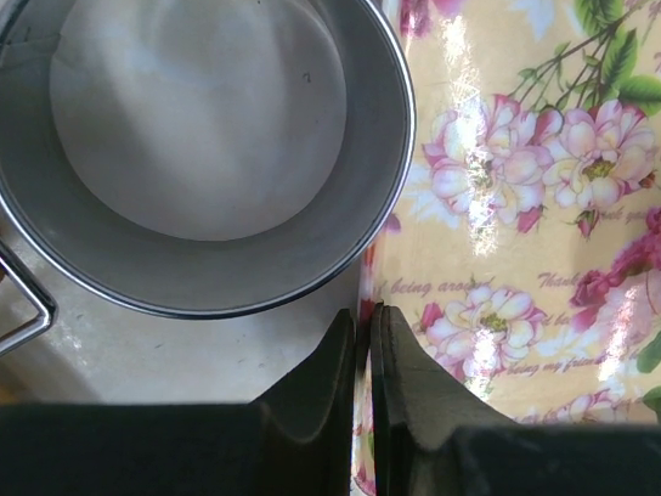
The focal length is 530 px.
the floral tray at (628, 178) lateral displacement relative to the gripper:
0.078 metres right
forward reach from the gripper tips to the floral tray:
0.038 metres
